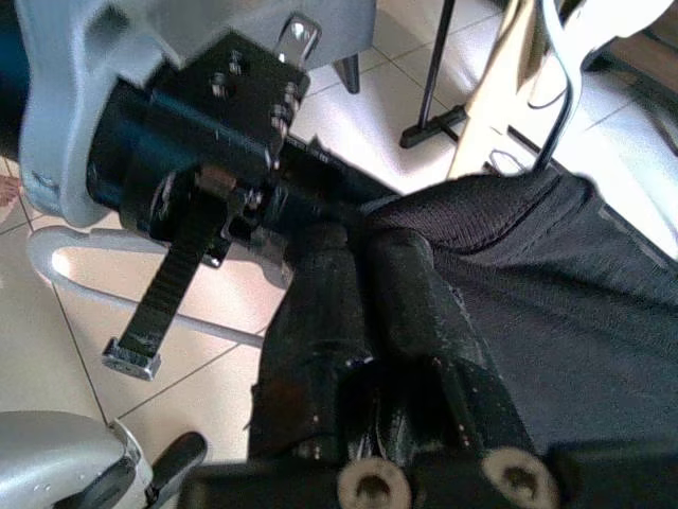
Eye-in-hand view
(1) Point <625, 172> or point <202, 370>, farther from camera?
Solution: Point <625, 172>.
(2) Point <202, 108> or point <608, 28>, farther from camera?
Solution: Point <608, 28>.
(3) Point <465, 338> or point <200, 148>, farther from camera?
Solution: Point <200, 148>.
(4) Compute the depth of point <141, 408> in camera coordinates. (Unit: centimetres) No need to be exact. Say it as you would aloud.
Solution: Seventy-nine centimetres.
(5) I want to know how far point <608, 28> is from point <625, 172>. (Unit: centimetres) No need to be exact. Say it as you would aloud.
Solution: Fifty-two centimetres.
